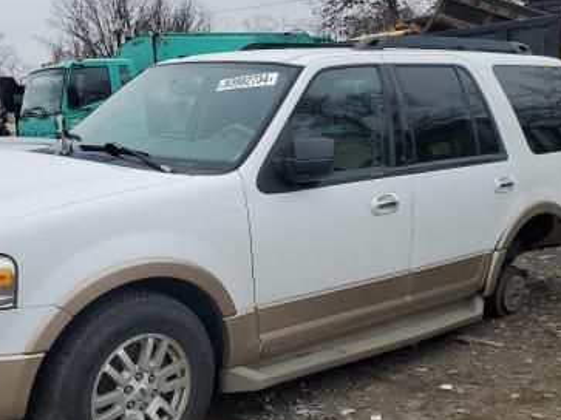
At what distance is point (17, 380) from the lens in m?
2.75

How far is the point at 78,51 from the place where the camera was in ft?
131

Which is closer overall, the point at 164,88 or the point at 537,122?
the point at 164,88

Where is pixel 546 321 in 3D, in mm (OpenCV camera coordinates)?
(1876, 804, 5573)

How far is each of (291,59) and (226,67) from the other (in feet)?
1.28

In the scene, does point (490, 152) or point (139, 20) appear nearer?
point (490, 152)

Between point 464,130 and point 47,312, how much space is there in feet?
9.51

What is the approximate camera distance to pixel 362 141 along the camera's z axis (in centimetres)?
414

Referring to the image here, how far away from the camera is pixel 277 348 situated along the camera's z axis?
373 centimetres

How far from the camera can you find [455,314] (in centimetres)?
486

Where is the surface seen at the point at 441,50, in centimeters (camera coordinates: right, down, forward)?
(97, -97, 487)

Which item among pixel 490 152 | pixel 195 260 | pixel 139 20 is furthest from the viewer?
pixel 139 20

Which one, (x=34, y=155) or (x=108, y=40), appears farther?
(x=108, y=40)

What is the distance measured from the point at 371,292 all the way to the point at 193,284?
47.6 inches

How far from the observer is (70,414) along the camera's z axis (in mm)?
2892

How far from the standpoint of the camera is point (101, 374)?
9.94ft

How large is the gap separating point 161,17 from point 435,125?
120 ft

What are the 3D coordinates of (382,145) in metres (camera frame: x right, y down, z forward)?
(0.54, -0.34, 4.23)

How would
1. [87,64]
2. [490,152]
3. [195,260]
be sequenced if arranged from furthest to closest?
[87,64] > [490,152] > [195,260]

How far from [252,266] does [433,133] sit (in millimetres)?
1573

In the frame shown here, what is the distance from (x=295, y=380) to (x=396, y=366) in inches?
27.0

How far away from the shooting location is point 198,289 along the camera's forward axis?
11.1ft

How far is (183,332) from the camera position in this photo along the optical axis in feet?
10.7
